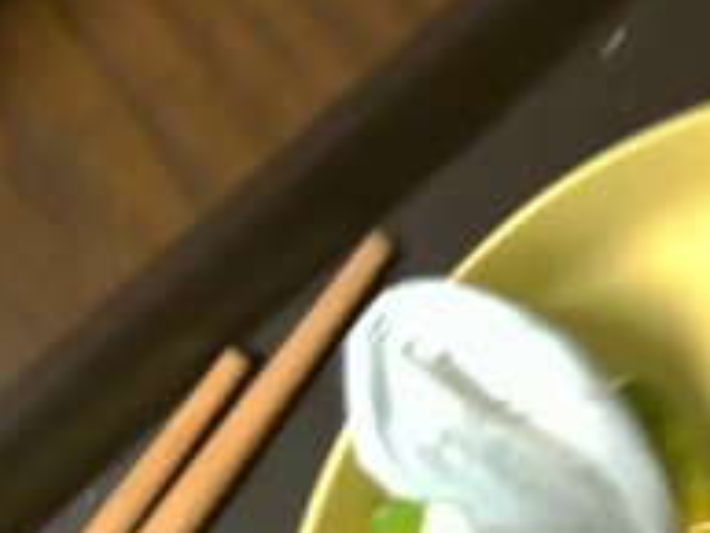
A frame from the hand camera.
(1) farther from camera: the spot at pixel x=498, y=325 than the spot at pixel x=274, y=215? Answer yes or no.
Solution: No.
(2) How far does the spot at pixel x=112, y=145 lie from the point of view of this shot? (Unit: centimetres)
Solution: 20.0 cm.
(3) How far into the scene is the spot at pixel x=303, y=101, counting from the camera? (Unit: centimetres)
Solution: 20.0 cm.
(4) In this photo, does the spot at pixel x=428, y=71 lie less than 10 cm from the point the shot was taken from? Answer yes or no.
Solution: No.
